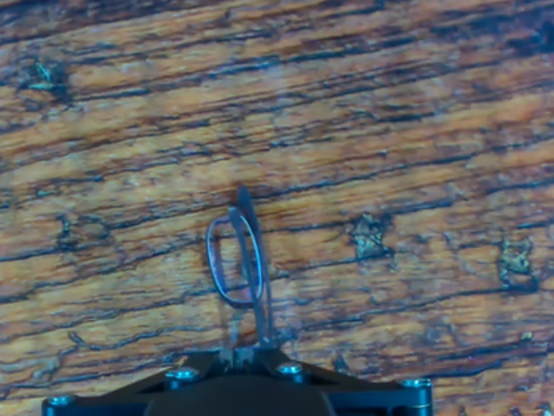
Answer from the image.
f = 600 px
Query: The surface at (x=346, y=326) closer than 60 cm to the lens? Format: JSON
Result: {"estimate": true}
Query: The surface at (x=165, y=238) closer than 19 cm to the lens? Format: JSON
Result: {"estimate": false}
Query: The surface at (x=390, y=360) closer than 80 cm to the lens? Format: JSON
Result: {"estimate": true}
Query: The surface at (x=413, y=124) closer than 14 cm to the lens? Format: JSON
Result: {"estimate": false}
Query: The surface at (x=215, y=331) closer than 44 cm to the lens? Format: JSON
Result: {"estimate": true}
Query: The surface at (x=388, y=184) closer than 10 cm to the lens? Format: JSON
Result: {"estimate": false}
